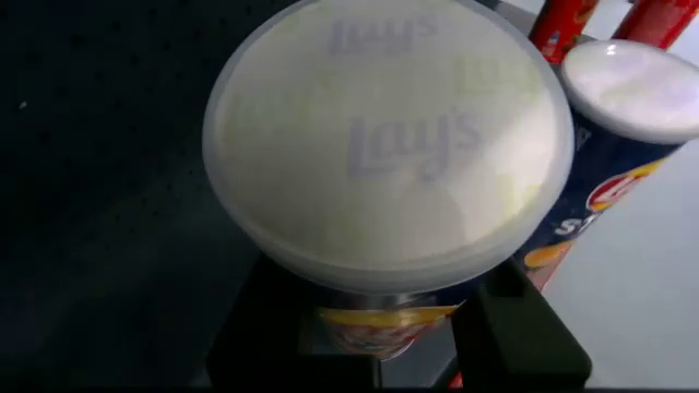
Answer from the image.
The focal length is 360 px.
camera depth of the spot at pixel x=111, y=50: 24.9 centimetres
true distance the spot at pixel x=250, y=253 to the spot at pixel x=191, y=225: 7.5 centimetres
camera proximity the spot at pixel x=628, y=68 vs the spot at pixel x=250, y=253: the spot at pixel x=628, y=68
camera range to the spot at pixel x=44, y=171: 26.3 centimetres
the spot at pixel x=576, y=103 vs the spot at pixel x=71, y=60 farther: the spot at pixel x=71, y=60
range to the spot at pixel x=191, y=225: 36.7 centimetres
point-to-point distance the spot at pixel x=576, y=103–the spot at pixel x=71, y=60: 30.6 centimetres
